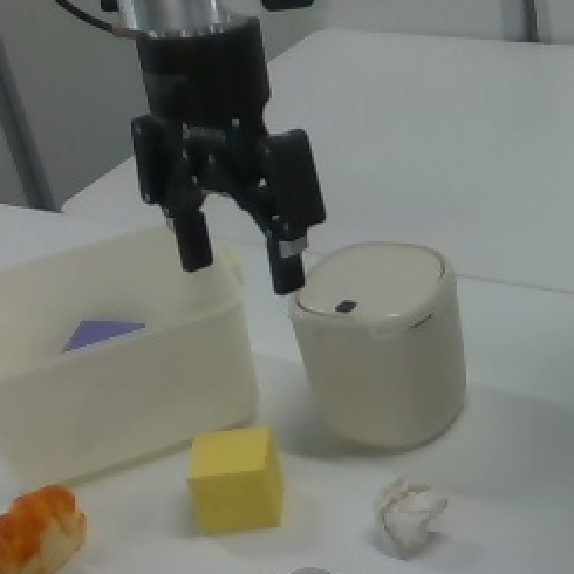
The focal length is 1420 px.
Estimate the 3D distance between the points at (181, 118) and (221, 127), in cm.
2.7
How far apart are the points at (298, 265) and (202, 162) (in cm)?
8.9
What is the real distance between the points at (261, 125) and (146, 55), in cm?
7.8
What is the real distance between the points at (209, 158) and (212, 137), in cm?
1.4
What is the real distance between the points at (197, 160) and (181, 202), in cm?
4.3
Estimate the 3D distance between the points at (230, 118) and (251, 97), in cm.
1.8
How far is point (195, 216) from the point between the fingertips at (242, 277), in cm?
5.6
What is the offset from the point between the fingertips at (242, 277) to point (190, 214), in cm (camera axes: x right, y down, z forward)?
-3.6, -4.3, 1.4
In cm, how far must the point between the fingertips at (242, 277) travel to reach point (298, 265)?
5.9
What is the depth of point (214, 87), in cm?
84.0
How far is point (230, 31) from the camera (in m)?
0.88
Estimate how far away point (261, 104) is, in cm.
86.4
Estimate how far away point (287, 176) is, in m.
0.84
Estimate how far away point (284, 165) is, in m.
0.84
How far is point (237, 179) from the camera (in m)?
0.87
